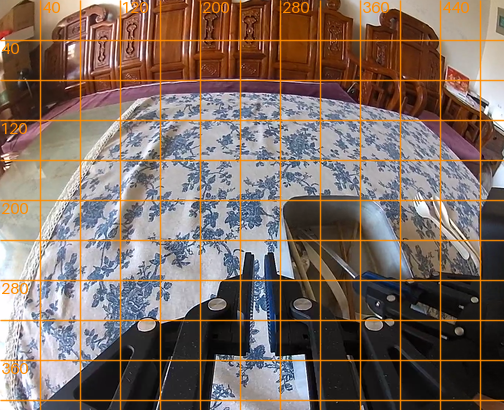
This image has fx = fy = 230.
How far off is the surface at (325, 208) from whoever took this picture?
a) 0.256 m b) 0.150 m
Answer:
a) 0.256 m
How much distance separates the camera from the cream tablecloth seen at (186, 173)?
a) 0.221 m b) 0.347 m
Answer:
b) 0.347 m
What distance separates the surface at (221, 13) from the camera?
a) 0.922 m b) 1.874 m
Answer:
a) 0.922 m
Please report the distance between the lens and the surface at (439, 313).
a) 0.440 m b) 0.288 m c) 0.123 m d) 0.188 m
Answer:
d) 0.188 m
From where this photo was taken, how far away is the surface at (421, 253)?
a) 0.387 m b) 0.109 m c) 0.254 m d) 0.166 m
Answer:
c) 0.254 m
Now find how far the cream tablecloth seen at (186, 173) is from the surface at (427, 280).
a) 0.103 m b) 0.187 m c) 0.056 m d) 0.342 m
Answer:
d) 0.342 m
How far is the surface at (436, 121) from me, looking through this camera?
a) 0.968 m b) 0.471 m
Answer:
a) 0.968 m
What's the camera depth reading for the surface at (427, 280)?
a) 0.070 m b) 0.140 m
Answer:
b) 0.140 m
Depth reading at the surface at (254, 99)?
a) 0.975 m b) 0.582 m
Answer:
b) 0.582 m
